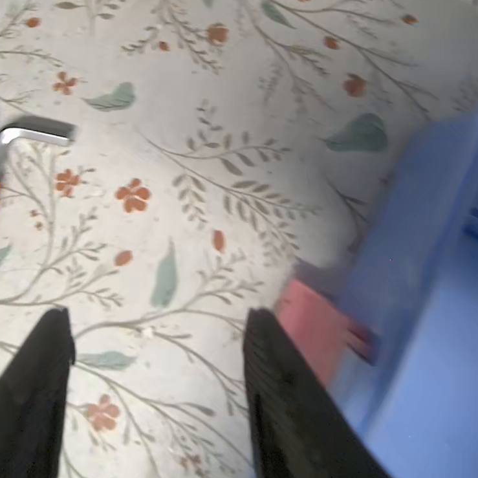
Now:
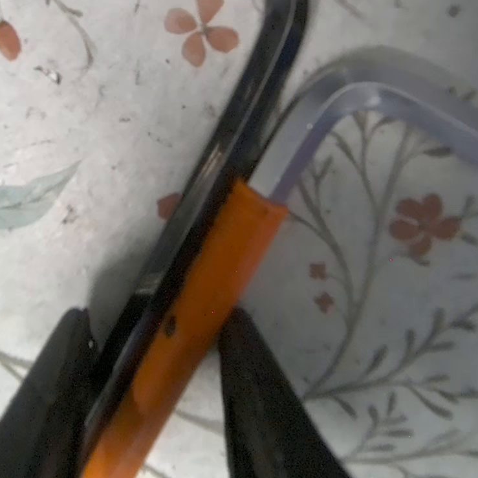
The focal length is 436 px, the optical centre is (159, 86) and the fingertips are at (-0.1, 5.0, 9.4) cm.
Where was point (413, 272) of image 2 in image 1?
[68, 202]
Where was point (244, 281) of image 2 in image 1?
out of view
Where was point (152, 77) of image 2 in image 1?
out of view
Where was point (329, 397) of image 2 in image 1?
[50, 268]
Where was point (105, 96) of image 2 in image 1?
out of view
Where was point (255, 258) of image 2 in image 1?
out of view
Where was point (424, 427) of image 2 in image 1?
[89, 268]
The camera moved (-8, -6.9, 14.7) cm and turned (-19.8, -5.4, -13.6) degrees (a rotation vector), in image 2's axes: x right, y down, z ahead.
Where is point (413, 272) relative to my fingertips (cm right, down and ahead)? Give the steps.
Match in image 1: (68, 202)
Lens distortion: small
Corrected for the turn = (68, 202) rotated by (19.8, 5.4, 13.6) degrees = (106, 30)
Parallax in x = 106 − 413 = -307 px
Pixels from centre = 106 − 159 = -53 px
Depth = (focal length × move right − pixels from centre × move ahead) ÷ parallax = (436 × (-8) − (-53) × 14.7) ÷ (-307) = (-3488 − (-779.1)) ÷ (-307) = -2708.9 ÷ (-307) = 8.8 cm
Right of the camera ≈ 5.2 cm
Down from the camera ≈ 3.6 cm
From the fingertips = (right, down, depth) − fingertips = (5.2, 3.6, 8.8) − (-0.1, 5.0, 9.4) = (5.3, -1.4, -0.6) cm
Between the fingers? no
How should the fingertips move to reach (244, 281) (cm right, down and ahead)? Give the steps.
Match in image 1: out of view, so can't triangulate
Depth ≈ 8.7 cm
Right of the camera ≈ 1.7 cm
Down from the camera ≈ 3.7 cm
From the fingertips = (right, down, depth) − fingertips = (1.7, 3.7, 8.7) − (-0.1, 5.0, 9.4) = (1.8, -1.3, -0.7) cm
Between the fingers? maybe
